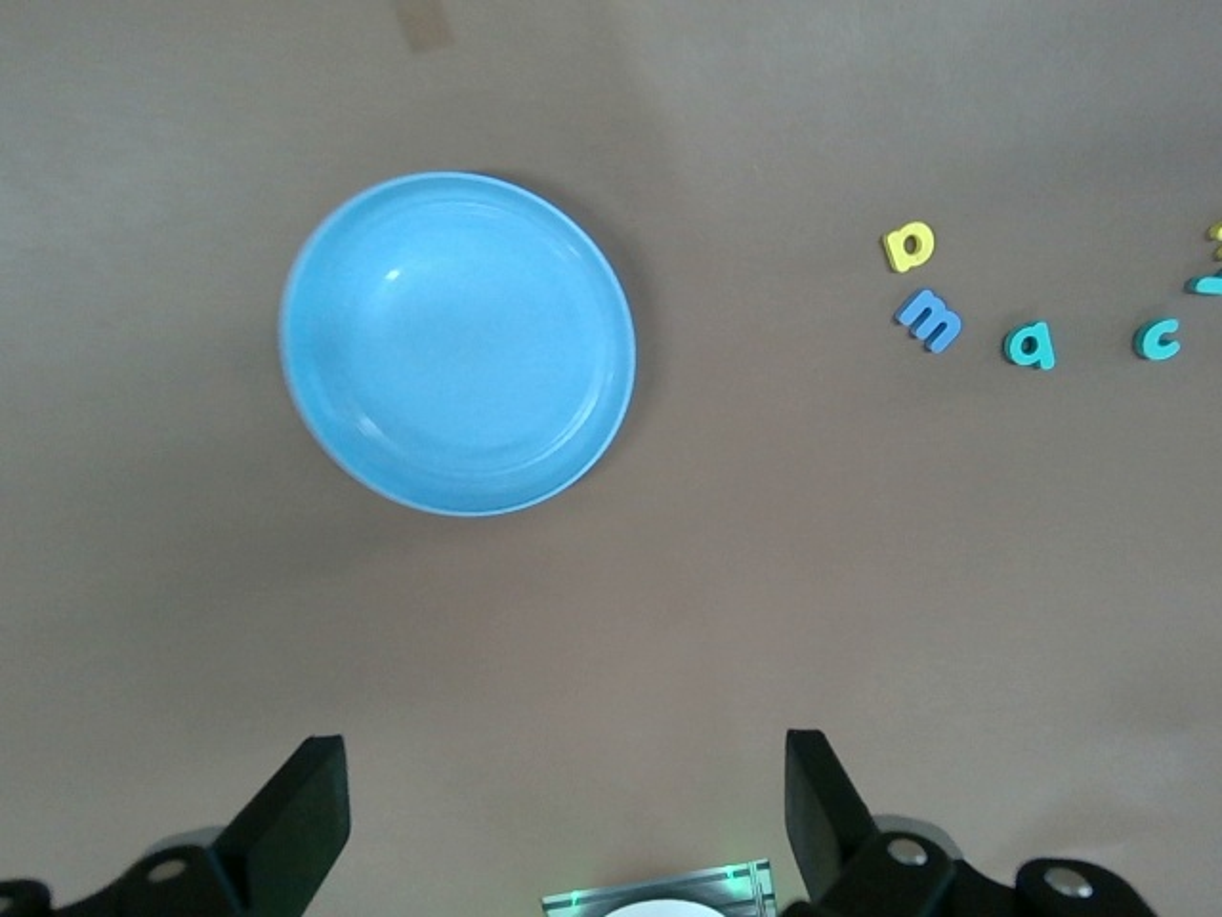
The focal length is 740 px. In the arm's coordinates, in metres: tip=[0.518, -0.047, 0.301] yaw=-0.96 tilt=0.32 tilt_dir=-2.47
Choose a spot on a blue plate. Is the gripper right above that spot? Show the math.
Blue plate: at (461, 348)
Going straight down, the gripper lands at: (587, 372)
Offset right in the picture ~ -0.075 m
Offset up in the picture ~ 0.016 m
Picture right, in the arm's axes = (cos(yaw), sin(yaw)) = (cos(-0.96), sin(-0.96)) = (0.574, -0.819)
Picture up, in the arm's axes = (-sin(yaw), cos(yaw)) = (0.819, 0.574)
Move = offset right * picture right + offset up * picture up = -0.075 * (0.574, -0.819) + 0.016 * (0.819, 0.574) = (-0.030, 0.071) m
New position = tip + move = (0.518, -0.047) + (-0.030, 0.071) = (0.488, 0.024) m
Length of the move = sqrt((-0.030)**2 + 0.071**2) = 0.077 m
Lined up (within 0.02 m)? 0.077 >= 0.02, so no
